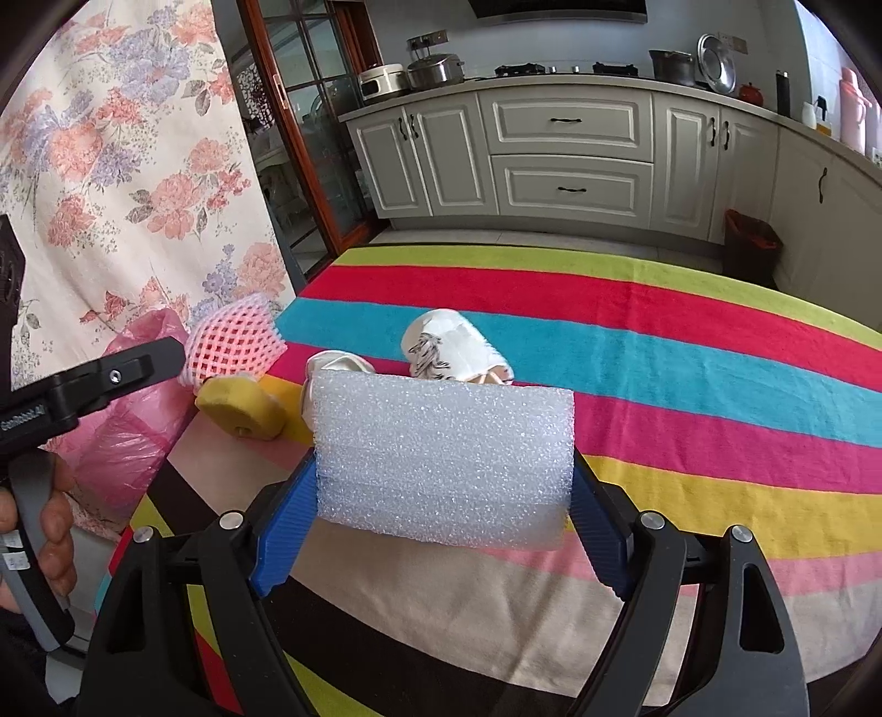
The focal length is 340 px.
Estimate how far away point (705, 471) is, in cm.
14.5
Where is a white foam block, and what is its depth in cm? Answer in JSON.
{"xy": [439, 461], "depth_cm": 10.1}
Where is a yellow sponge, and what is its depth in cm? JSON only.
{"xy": [237, 404], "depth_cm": 19.9}
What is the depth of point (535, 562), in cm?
14.2
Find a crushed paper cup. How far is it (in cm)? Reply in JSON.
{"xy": [442, 344], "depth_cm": 18.3}
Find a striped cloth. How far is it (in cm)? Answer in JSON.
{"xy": [727, 401], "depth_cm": 16.7}
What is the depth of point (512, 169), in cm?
135.1
